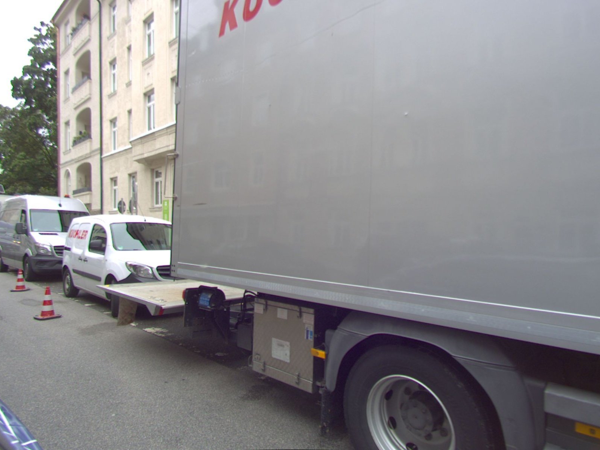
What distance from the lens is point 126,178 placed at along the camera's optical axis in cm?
2159

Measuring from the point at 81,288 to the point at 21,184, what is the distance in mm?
39877

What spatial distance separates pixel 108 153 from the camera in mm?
23521

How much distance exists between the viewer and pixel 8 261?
11710 mm

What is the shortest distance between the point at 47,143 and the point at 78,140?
23.1 m

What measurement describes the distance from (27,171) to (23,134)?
13.8ft

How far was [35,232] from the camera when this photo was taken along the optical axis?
10.5 metres

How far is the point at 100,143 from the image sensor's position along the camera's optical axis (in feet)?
80.2

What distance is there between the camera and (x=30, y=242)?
33.8 ft

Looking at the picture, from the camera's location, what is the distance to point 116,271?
6100mm

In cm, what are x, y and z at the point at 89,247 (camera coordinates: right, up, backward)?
(-365, -38, -647)

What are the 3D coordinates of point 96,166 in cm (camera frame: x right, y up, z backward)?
(-1361, 383, -2493)

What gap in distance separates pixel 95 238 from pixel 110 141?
744 inches

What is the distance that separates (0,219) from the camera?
13493 millimetres

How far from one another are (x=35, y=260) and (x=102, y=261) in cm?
516

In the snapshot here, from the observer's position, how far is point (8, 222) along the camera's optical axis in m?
12.5

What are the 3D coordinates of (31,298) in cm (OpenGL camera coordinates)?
(-585, -155, -809)
